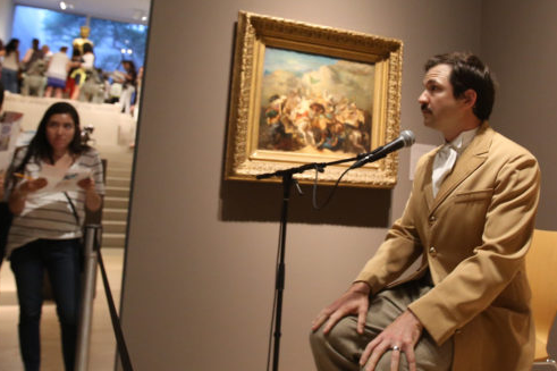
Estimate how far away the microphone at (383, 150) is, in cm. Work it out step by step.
Edge pixels: (348, 170), (413, 133)
Actual size across the line of sight: about 25.3 cm
Size in the image = sqrt((413 - 348)^2 + (170 - 133)^2) = 75 px
Focal length: about 500 px
Distance = focal length * actual size / size in the image = 500 * 25.3 / 75 = 168.7 cm
